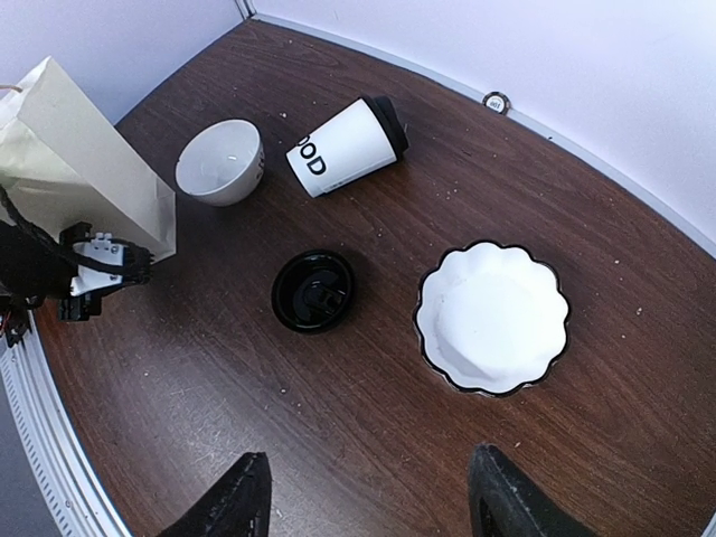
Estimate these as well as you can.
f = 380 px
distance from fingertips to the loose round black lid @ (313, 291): 301 millimeters.
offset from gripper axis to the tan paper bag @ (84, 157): Left: 282 millimeters, up: 67 millimeters.
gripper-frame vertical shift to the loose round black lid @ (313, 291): Down: 92 millimeters.
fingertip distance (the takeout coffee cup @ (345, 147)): 341 millimeters.
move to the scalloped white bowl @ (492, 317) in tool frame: Right: 119 millimeters, down: 95 millimeters, forward: 232 millimeters.
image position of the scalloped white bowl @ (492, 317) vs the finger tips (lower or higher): Higher.
